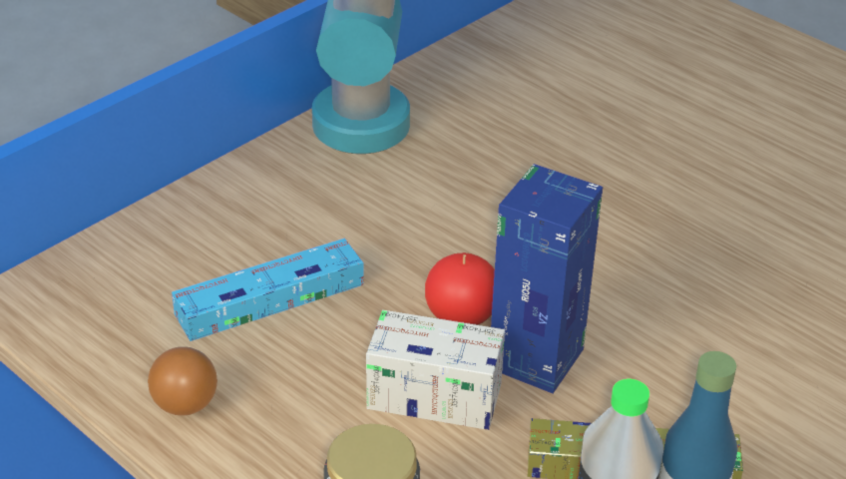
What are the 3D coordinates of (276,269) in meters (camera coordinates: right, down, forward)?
(-0.155, 0.032, 1.551)

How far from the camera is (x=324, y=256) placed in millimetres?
1569

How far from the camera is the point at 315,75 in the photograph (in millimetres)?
1829

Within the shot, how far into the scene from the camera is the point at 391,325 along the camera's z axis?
1424 mm

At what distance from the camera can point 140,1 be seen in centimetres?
354.5

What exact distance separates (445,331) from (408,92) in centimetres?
54.2

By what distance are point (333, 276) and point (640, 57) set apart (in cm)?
62.5

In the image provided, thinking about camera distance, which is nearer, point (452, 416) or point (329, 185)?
point (452, 416)

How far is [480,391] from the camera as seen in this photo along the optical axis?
139.1 cm

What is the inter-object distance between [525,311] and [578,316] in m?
0.065

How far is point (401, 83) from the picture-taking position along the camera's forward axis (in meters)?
1.897

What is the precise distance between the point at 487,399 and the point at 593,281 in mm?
259

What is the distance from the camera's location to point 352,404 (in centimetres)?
144.5

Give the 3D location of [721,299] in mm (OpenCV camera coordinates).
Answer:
(322, 65, 1577)

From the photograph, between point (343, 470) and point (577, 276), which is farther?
point (577, 276)

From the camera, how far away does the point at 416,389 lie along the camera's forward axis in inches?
55.44

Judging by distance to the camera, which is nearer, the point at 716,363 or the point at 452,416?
the point at 716,363
